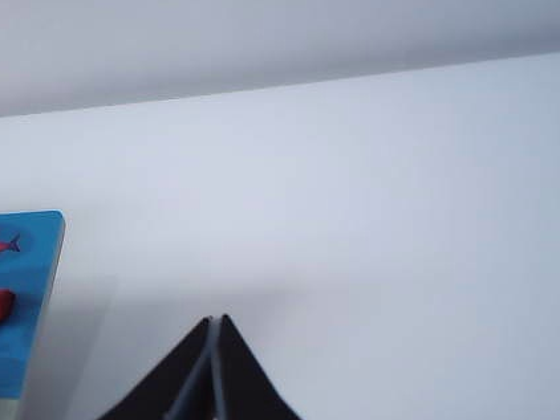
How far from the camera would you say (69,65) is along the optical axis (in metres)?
0.588

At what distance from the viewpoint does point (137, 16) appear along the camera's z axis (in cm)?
56.1

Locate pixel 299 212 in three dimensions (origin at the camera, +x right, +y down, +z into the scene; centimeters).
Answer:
(1.3, 0.2, 39.5)

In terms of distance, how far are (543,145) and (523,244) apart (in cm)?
11.7

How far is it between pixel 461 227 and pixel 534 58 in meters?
0.264

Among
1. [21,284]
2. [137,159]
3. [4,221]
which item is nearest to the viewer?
[21,284]

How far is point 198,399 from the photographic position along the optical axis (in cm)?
9.2

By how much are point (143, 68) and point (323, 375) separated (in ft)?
1.333

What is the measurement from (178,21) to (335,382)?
0.402 m

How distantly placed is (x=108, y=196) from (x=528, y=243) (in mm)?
284

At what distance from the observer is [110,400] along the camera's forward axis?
282mm

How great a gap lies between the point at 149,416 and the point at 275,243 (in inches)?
11.57

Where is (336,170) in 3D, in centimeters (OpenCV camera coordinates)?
(4.0, -2.8, 43.5)

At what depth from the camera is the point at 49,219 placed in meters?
0.299

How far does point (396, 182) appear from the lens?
16.25 inches

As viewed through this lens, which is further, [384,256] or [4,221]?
[384,256]

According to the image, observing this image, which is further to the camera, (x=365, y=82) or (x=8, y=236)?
(x=365, y=82)

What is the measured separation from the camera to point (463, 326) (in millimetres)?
297

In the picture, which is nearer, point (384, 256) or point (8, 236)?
point (8, 236)

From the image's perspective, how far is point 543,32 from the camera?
0.570 m

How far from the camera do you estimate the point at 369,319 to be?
307mm

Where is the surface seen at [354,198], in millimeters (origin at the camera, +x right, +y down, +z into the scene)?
(49, -8, 401)

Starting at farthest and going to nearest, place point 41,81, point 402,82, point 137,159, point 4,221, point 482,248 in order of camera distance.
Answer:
point 41,81
point 402,82
point 137,159
point 482,248
point 4,221
